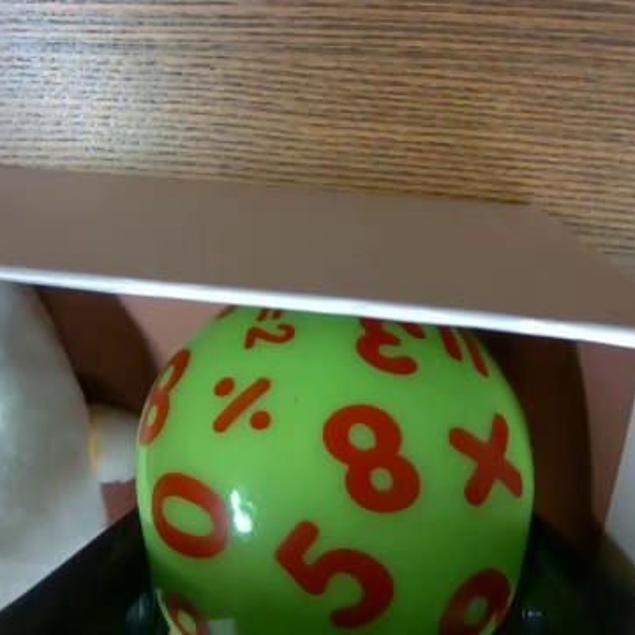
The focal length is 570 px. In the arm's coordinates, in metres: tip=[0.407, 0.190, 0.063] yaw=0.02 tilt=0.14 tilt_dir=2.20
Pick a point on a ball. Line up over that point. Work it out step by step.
Ball: at (334, 468)
Spot straight below the gripper: (367, 356)
Gap right in the picture ≈ 0.000 m
Gap up in the picture ≈ 0.024 m (as if seen from straight overhead; perspective puts the point's pixel below the landing spot)
Picture right, in the arm's axes = (cos(yaw), sin(yaw)) = (cos(0.02), sin(0.02)) = (1.000, 0.020)
Picture up, in the arm's axes = (-sin(yaw), cos(yaw)) = (-0.020, 1.000)
Move = gap right * picture right + gap up * picture up = 0.000 * (1.000, 0.020) + 0.024 * (-0.020, 1.000) = (0.000, 0.024) m
Target = tip + move = (0.407, 0.190) + (0.000, 0.024) = (0.407, 0.214) m
Length of the move = sqrt(0.000^2 + 0.024^2) = 0.024 m
Lined up to begin with (within 0.02 m)? 0.024 >= 0.02, so no
